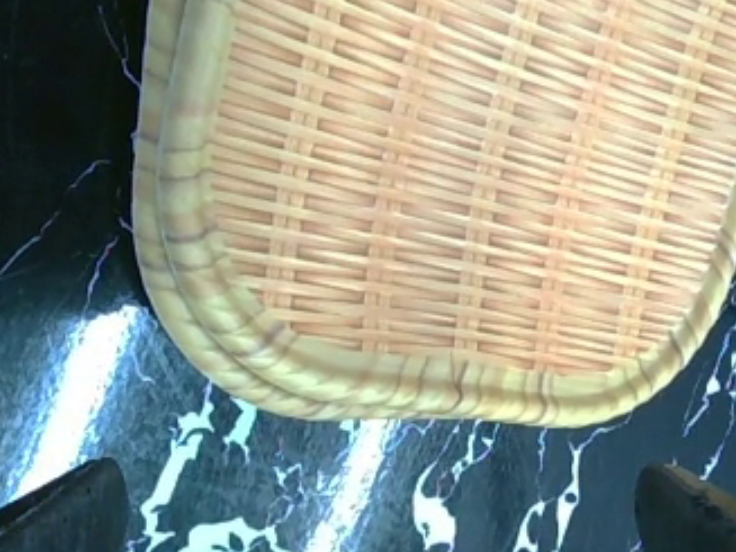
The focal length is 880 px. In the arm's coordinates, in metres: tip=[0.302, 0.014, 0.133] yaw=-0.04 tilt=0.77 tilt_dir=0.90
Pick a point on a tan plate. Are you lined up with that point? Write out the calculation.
Tan plate: at (491, 50)
Spot straight below the gripper: (207, 349)
Offset right in the image ≈ 0.088 m
Offset up in the image ≈ 0.079 m
Image right, in the arm's axes = (cos(yaw), sin(yaw)) = (cos(-0.04), sin(-0.04)) = (0.999, -0.040)
Image up, in the arm's axes = (-sin(yaw), cos(yaw)) = (0.040, 0.999)
Move = offset right × image right + offset up × image up = 0.088 × (0.999, -0.040) + 0.079 × (0.040, 0.999) = (0.091, 0.075) m
Target = tip + move = (0.302, 0.014) + (0.091, 0.075) = (0.393, 0.089) m
Distance to move = √(0.091² + 0.075²) = 0.118 m
Lined up (within 0.02 m)? 0.118 ≥ 0.02, so no
